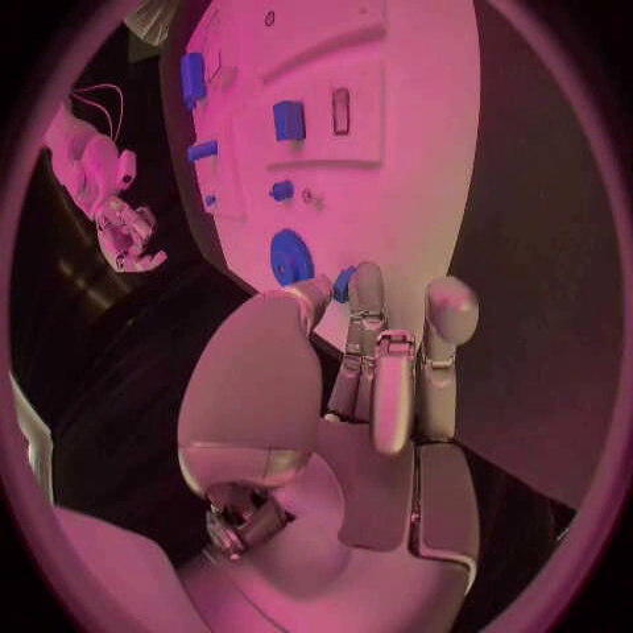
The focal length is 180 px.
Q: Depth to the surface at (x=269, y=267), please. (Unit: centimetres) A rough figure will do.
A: 25 cm.
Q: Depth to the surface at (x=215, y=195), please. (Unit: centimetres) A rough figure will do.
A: 23 cm.
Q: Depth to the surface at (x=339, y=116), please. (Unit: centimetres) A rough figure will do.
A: 8 cm.
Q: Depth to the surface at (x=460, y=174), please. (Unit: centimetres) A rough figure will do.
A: 6 cm.
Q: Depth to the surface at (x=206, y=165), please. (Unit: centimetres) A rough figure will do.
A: 21 cm.
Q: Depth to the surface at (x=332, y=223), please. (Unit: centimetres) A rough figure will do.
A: 14 cm.
